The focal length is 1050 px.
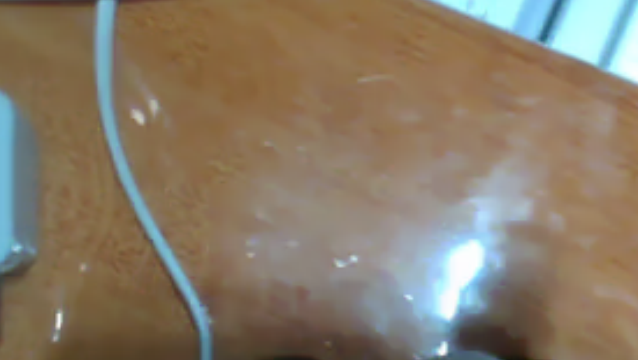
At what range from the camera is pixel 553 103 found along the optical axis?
0.33 metres

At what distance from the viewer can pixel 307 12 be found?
333 millimetres

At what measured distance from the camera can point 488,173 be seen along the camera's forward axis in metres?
0.33

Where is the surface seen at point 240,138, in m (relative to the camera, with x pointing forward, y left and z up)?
(0.330, 0.025, 0.013)

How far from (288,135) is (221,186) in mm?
27

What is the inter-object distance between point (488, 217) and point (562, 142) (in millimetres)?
33

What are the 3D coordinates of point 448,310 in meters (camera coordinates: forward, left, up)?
(0.326, -0.040, -0.040)

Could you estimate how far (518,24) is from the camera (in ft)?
1.10

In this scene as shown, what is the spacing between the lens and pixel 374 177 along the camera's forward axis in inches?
12.95

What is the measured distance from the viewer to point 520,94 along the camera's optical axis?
1.087 ft

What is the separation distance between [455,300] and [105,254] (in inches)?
4.34

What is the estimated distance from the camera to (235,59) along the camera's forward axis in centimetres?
33.2

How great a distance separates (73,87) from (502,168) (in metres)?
0.14

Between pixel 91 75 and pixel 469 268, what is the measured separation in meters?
0.13

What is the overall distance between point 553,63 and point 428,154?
0.160 feet

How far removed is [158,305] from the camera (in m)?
0.33

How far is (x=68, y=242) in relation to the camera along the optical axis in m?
0.33

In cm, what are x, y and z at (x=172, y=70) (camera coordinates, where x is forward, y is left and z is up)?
(33.1, 4.6, 3.5)
